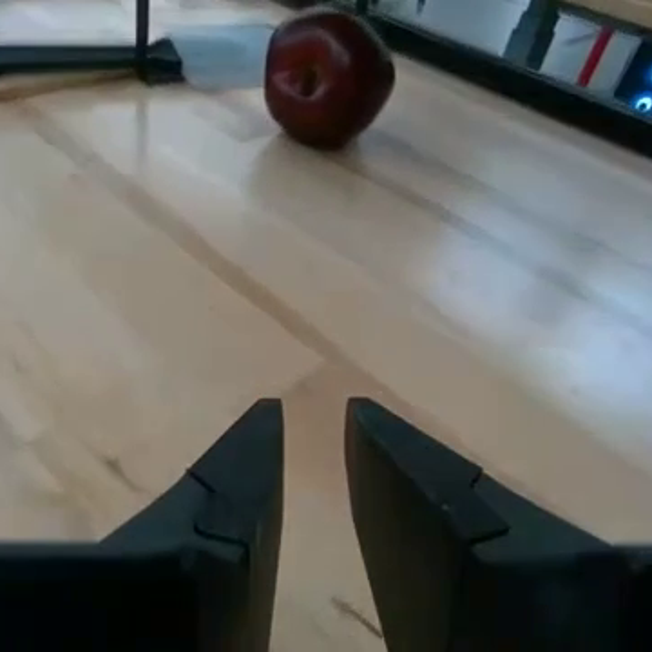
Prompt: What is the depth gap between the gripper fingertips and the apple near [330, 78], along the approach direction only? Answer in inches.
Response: Approximately 8.6 inches.

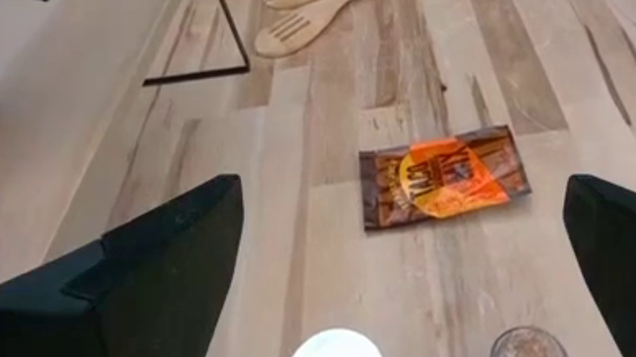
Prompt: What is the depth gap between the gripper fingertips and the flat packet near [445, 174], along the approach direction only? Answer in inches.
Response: Approximately 10.6 inches.

